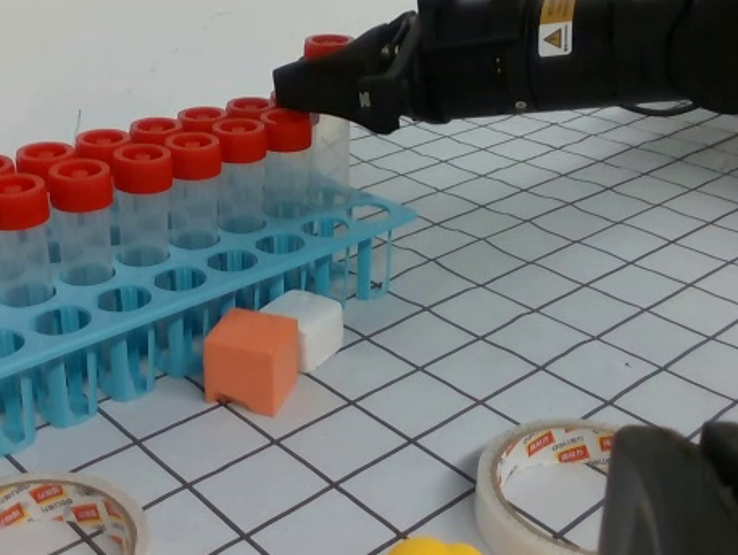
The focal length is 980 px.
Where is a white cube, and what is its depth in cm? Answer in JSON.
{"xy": [318, 313], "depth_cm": 51.1}
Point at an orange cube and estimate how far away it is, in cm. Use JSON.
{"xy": [250, 354], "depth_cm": 46.8}
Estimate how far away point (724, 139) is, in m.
0.893
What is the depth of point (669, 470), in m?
0.098
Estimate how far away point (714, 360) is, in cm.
52.8
